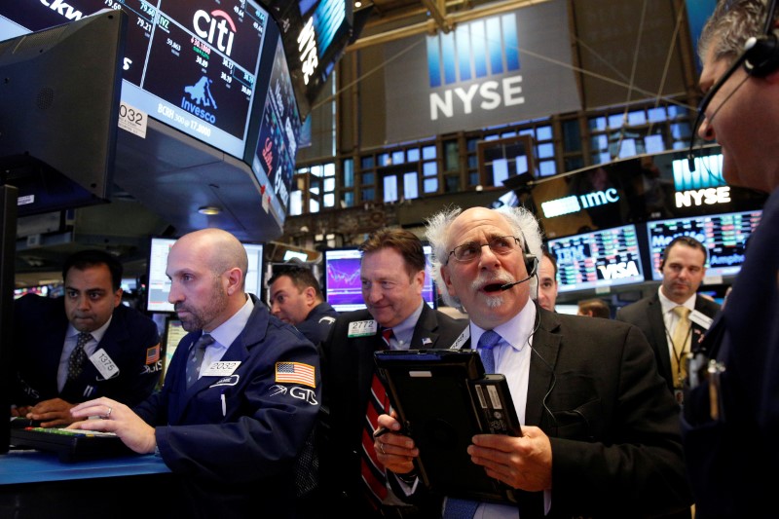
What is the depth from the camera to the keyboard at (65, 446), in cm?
143.9
